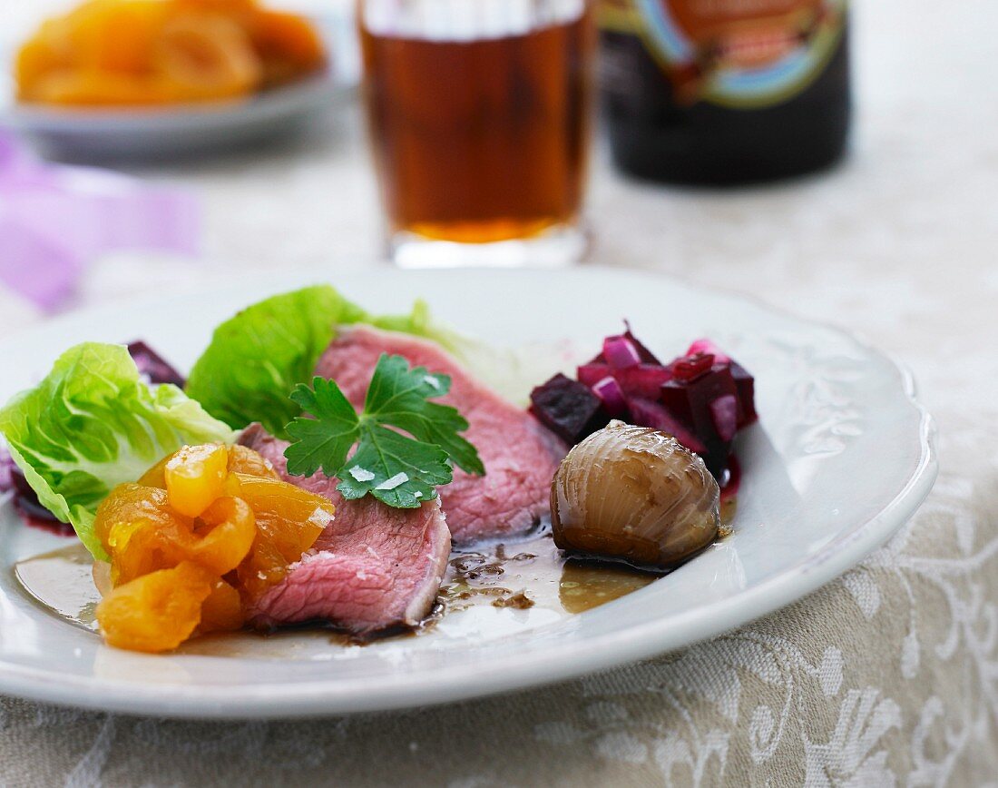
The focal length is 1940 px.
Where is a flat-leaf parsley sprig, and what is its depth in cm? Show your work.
Location: (382, 435)
Endpoints: (287, 428), (476, 450)
Size in the image = sqrt((476 - 287)**2 + (450 - 428)**2) = 190 px
Physical size ~ 5.1 cm
Distance = focal length * physical size / size in the image = 1940 * 5.1 / 190 = 52.1 cm
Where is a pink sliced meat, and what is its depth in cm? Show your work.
Location: (487, 431)
Endpoints: (349, 328), (545, 514)
Size in the image = sqrt((545 - 349)**2 + (514 - 328)**2) = 270 px
Physical size ~ 7.6 cm
Distance = focal length * physical size / size in the image = 1940 * 7.6 / 270 = 54.6 cm
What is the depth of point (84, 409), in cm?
52.3
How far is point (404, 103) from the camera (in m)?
0.748
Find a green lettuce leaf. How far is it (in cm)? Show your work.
Location: (285, 352)
Endpoints: (187, 390), (425, 302)
Size in the image = sqrt((425 - 187)**2 + (390 - 302)**2) = 254 px
Physical size ~ 7.4 cm
Distance = focal length * physical size / size in the image = 1940 * 7.4 / 254 = 56.5 cm
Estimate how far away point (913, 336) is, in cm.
67.6
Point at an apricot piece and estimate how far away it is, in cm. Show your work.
Location: (155, 608)
Endpoints: (102, 634), (213, 580)
Size in the image = sqrt((213 - 102)**2 + (634 - 580)**2) = 123 px
Physical size ~ 2.9 cm
Distance = focal length * physical size / size in the image = 1940 * 2.9 / 123 = 45.7 cm
